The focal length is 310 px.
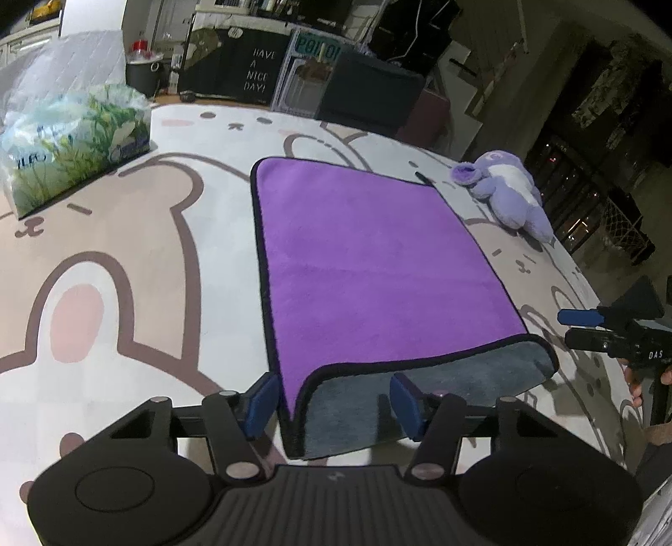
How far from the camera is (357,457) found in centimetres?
17.6

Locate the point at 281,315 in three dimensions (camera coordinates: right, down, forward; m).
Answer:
(-0.036, 0.006, 0.213)

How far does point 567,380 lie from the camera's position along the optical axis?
0.987 ft

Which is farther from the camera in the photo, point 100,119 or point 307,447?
point 100,119

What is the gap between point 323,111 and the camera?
97.9 cm

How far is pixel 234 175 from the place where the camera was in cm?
29.9

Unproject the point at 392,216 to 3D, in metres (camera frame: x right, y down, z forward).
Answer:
(0.066, -0.102, 0.344)

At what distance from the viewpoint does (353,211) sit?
1.053 feet

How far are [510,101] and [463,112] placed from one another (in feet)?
3.034

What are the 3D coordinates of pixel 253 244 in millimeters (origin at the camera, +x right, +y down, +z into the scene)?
(-67, -51, 249)

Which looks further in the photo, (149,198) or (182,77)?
(182,77)

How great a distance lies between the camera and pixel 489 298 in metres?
0.322

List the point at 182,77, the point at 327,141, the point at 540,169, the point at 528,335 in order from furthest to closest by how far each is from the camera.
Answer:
the point at 540,169 > the point at 182,77 > the point at 327,141 > the point at 528,335

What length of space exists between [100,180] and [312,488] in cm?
33.3

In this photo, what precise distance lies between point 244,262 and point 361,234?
12.1 cm

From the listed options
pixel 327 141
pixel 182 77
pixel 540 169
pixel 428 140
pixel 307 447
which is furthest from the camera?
pixel 540 169

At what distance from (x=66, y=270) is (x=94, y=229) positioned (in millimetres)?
47

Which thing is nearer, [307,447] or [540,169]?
[307,447]

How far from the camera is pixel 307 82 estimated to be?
154.5 cm

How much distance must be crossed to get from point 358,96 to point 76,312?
1140 mm

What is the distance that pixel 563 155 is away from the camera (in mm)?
2057

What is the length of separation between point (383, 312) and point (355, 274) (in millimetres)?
42

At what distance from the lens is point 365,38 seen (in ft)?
4.417
